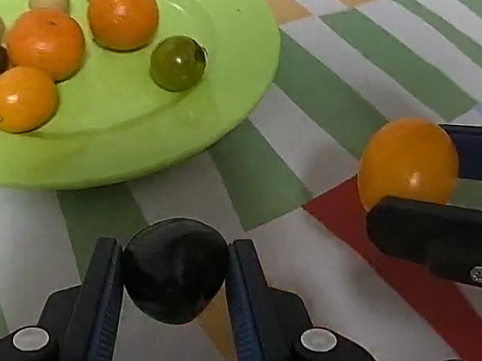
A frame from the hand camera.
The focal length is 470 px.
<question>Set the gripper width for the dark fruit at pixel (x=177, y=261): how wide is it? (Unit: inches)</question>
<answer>Roughly 1 inch.</answer>
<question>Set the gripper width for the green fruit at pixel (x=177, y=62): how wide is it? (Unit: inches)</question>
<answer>Roughly 1 inch.</answer>
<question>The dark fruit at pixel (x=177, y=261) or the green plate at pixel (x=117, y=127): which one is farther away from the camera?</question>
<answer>The green plate.</answer>
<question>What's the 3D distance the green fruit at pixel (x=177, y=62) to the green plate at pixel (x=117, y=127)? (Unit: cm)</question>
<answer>Roughly 4 centimetres.</answer>
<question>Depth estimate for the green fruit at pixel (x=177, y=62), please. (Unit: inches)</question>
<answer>Roughly 9 inches.</answer>
